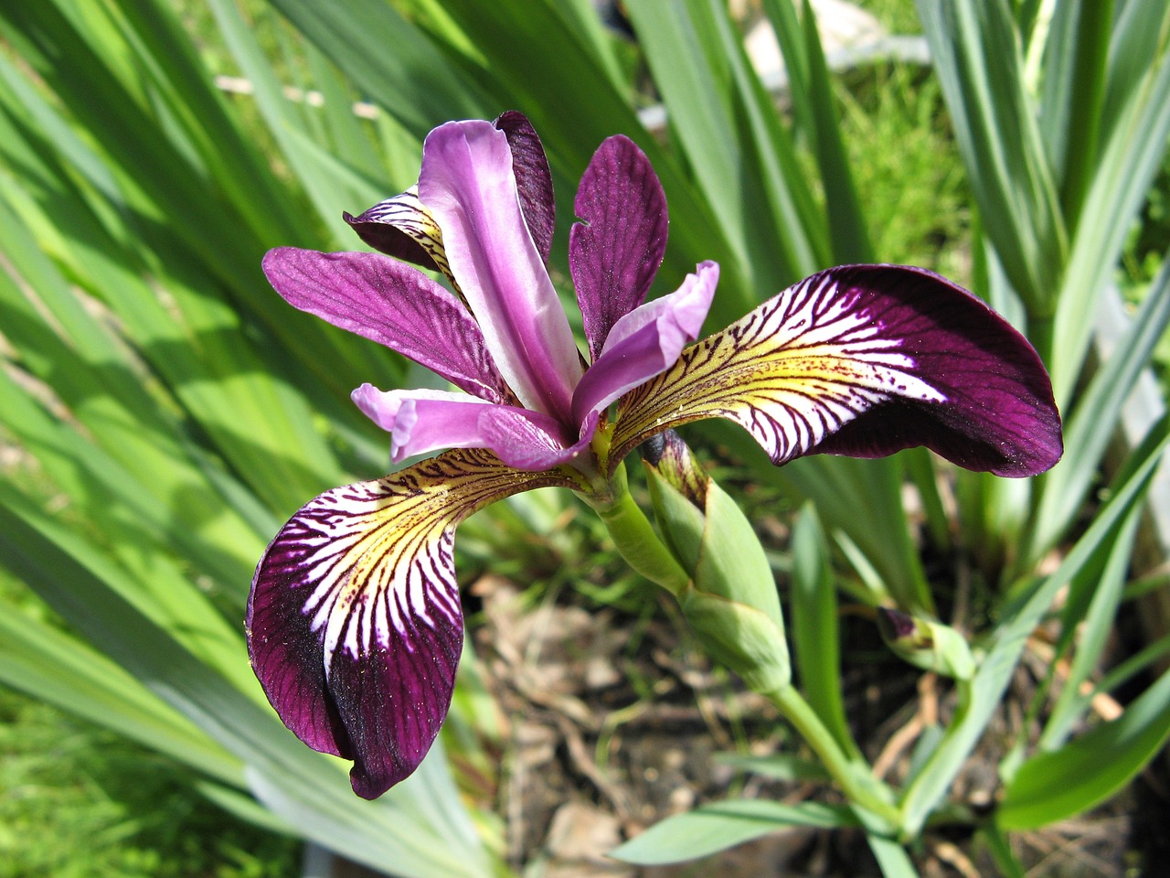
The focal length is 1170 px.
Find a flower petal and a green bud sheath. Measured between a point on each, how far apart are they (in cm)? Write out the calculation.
Flower petal: pixel (864, 375), depth: about 15.2 cm
Green bud sheath: pixel (721, 572), depth: about 16.4 cm
Offset across the image: about 3.2 cm
Depth offset = 16.4 - 15.2 = 1.2 cm
Distance = sqrt(offset across the image^2 + depth offset^2) = sqrt(3.2^2 + 1.2^2) = 3.4 cm
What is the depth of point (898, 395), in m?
0.15
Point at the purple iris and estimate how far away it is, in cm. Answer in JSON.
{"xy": [575, 411], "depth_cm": 16.7}
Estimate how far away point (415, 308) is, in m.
0.17
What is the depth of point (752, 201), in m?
0.22
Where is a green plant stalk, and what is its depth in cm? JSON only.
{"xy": [785, 697], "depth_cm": 18.3}
